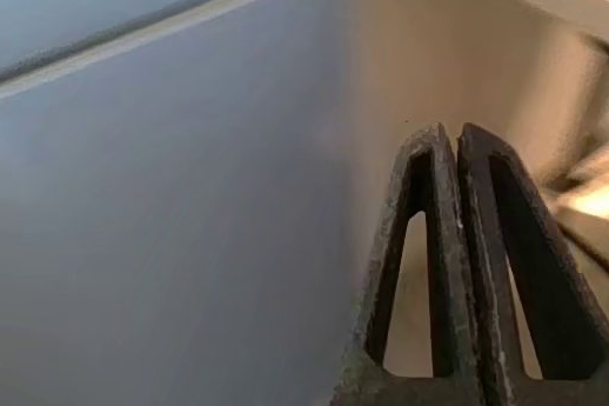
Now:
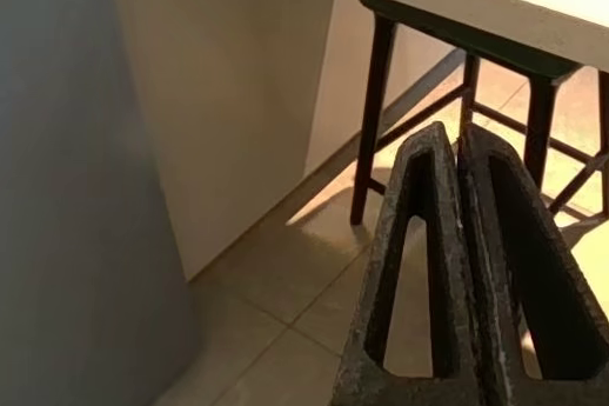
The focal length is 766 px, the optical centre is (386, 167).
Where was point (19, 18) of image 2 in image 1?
[250, 26]
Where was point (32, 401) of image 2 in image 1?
[195, 395]
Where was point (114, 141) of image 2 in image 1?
[316, 156]
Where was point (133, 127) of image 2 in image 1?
[336, 144]
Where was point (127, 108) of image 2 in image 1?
[334, 125]
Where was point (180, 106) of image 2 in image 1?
[382, 124]
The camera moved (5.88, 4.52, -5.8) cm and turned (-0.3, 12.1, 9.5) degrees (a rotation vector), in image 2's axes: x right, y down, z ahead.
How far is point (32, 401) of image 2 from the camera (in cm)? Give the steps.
Match in image 1: (195, 395)
Lens distortion: small
With the camera's turn undone = (195, 395) rotated by (0.3, -12.1, -9.5) degrees = (57, 452)
Shift in y = 452 - 401 = 51 px
Pixels from centre = 452 - 167 = 285 px
Depth = (focal length · move down - pixels from centre · move ahead) / shift = (766 · 4.52 - 285 · (-5.8)) / 51 = (3462.32 - (-1653)) / 51 = 5115.32 / 51 = 100.3 cm
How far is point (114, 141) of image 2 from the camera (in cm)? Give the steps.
Match in image 1: (316, 156)
Lens distortion: small
With the camera's turn undone = (316, 156) rotated by (0.3, -12.1, -9.5) degrees = (147, 177)
Shift in y = 177 - 141 = 36 px
Pixels from centre = 177 - 167 = 10 px
Depth = (focal length · move down - pixels from centre · move ahead) / shift = (766 · 4.52 - 10 · (-5.8)) / 36 = (3462.32 - (-58)) / 36 = 3520.32 / 36 = 97.8 cm
